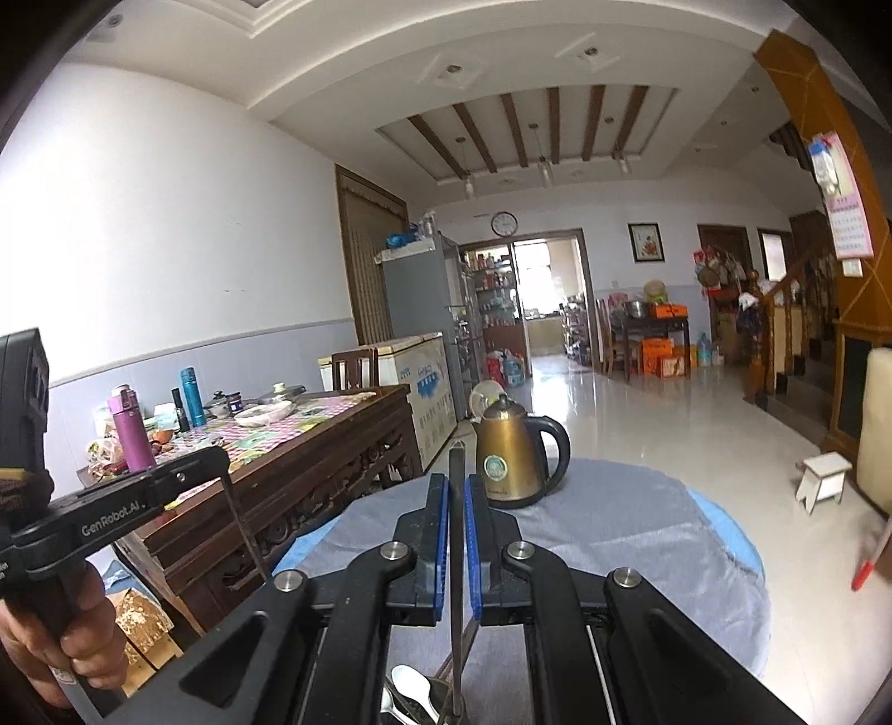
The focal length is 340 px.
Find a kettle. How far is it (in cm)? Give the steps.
Pixel: (512, 462)
Edge pixels: (519, 403), (527, 504)
Span in the image = sqrt((527 - 519)^2 + (504 - 403)^2) = 101 px
Actual span ≈ 21.3 cm
Depth = focal length * actual span / span in the image = 340 * 21.3 / 101 = 71.7 cm
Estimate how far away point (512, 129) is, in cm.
248.6
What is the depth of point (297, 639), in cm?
5.6
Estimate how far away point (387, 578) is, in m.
0.07
